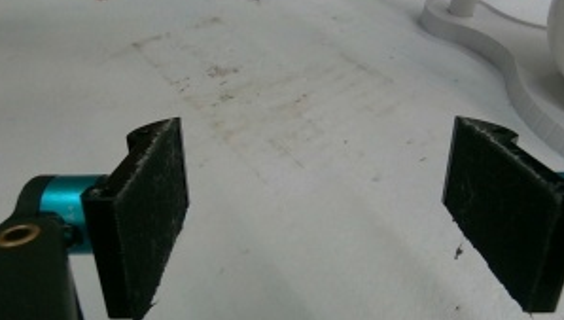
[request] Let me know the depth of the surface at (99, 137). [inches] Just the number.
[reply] 9.4
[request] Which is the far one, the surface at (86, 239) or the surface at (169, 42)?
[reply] surface at (169, 42)
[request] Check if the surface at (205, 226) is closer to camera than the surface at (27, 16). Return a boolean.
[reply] true
